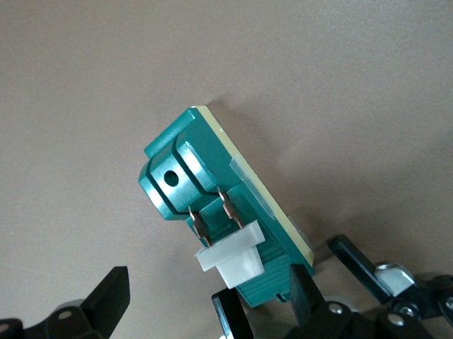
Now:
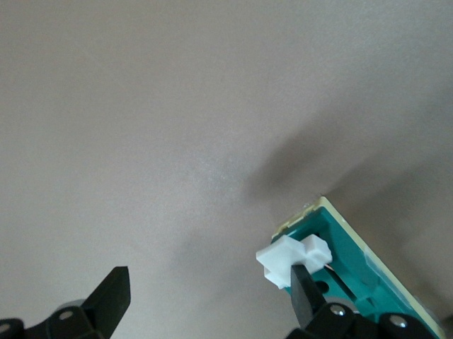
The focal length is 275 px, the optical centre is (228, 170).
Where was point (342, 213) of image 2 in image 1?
[221, 124]
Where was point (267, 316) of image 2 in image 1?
[155, 249]
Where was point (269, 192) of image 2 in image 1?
[155, 103]
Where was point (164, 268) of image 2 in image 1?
[59, 197]
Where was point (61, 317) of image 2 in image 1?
on the gripper
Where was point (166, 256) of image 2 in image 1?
[61, 182]
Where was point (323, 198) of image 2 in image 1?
[203, 106]
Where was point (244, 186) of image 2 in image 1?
[132, 97]
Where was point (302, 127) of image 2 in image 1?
[184, 28]
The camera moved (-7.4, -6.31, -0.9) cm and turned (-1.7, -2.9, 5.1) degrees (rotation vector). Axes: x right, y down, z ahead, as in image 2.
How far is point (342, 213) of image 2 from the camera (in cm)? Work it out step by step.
Match in image 1: (221, 124)
Lens distortion: small
With the camera's turn undone = (221, 124) rotated by (1.7, 2.9, -5.1) degrees = (230, 116)
Parallax in x = 230 - 342 = -112 px
Pixels from centre = 230 - 228 = 2 px
Depth = (focal length * move right - pixels from centre * move ahead) / parallax = (275 * (-7.4) - 2 * (-0.9)) / (-112) = (-2035 - (-1.8)) / (-112) = -2033.2 / (-112) = 18.2 cm
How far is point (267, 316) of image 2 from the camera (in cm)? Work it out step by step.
Match in image 1: (155, 249)
Lens distortion: small
With the camera's turn undone = (155, 249) rotated by (1.7, 2.9, -5.1) degrees = (177, 245)
Parallax in x = 177 - 267 = -90 px
Pixels from centre = 177 - 228 = -51 px
Depth = (focal length * move right - pixels from centre * move ahead) / parallax = (275 * (-7.4) - (-51) * (-0.9)) / (-90) = (-2035 - 45.9) / (-90) = -2080.9 / (-90) = 23.1 cm
